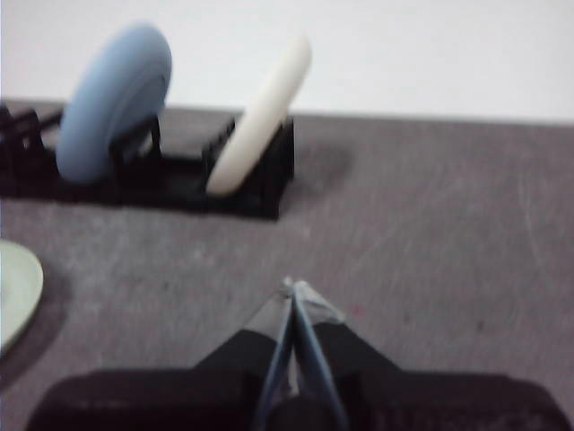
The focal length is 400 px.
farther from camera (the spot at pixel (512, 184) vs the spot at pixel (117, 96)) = spot at pixel (512, 184)
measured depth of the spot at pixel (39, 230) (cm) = 42.0
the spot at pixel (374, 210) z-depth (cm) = 45.4
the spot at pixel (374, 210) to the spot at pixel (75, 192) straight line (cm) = 33.8
